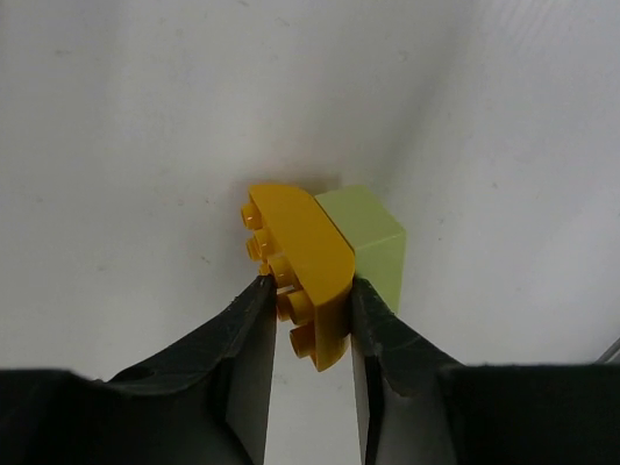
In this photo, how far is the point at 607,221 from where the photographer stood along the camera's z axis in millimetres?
189

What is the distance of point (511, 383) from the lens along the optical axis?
33mm

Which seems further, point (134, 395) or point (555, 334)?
point (555, 334)

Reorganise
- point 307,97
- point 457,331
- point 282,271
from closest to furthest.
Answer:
point 282,271
point 307,97
point 457,331

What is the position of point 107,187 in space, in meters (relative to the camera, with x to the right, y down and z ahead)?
(-0.079, -0.017, 0.181)

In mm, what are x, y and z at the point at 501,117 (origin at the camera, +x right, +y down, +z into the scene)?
(71, -42, 164)

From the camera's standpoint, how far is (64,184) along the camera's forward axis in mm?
180

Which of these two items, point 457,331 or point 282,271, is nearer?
point 282,271

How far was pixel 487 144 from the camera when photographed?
0.558 ft

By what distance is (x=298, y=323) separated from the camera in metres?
0.128

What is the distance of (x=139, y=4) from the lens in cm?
14.4

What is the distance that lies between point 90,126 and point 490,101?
14.4cm

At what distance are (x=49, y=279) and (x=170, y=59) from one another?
11.7 centimetres

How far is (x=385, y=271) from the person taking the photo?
0.149 m

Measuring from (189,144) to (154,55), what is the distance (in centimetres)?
3.2

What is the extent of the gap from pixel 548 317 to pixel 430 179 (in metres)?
0.105

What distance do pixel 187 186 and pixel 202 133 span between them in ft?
0.078

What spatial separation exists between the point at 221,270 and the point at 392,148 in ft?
0.299

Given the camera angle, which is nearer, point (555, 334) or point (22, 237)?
point (22, 237)

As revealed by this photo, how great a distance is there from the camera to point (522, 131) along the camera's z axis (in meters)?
0.167

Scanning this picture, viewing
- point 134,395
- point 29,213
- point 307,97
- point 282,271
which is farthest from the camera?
point 29,213

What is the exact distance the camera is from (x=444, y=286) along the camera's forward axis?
0.686 feet

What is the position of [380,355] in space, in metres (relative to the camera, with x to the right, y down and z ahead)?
(0.013, 0.022, 0.083)
